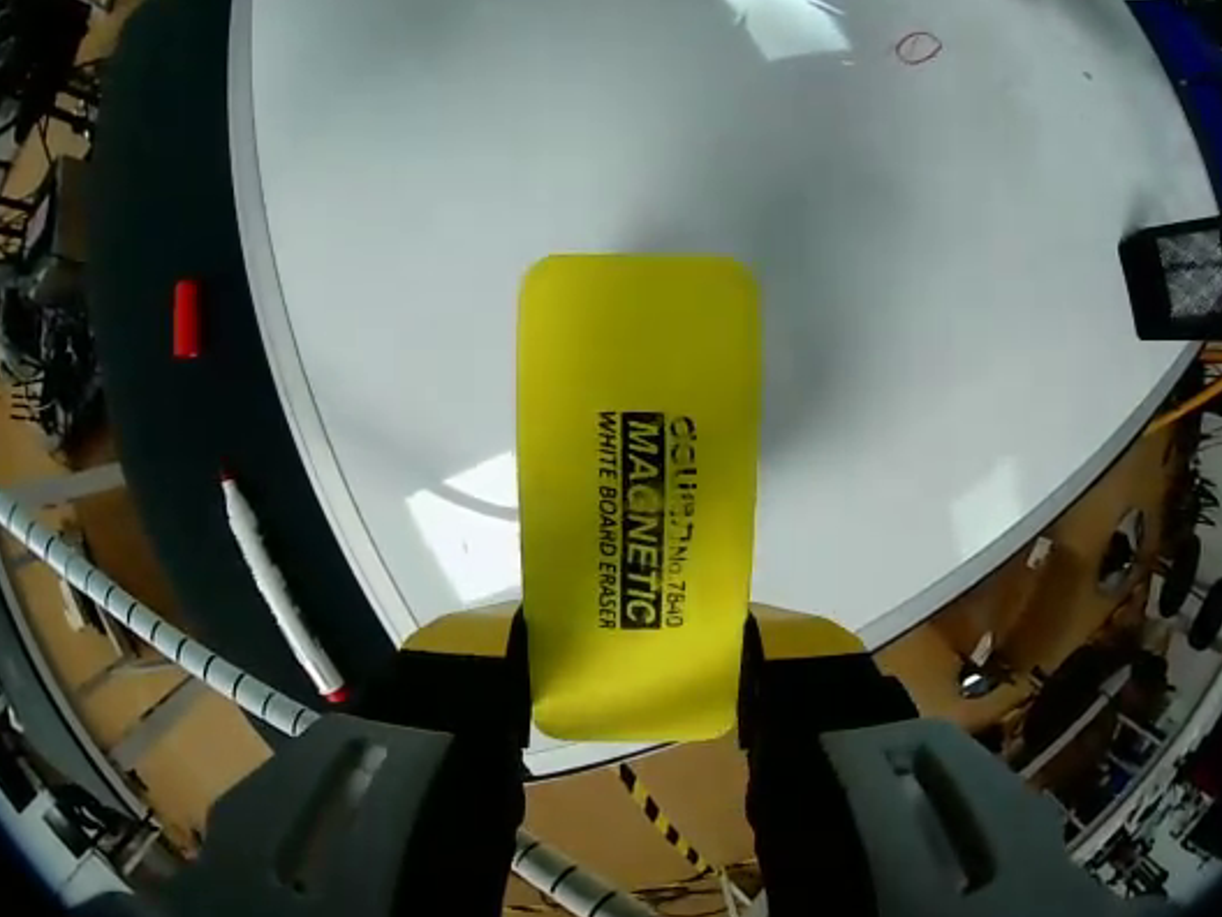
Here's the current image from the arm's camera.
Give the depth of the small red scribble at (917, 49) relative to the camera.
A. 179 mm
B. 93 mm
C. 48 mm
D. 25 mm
A.
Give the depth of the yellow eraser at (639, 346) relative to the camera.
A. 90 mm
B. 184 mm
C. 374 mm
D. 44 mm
A.
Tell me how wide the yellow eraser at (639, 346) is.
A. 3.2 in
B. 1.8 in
B.
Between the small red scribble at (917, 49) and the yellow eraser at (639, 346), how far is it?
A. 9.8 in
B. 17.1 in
A.
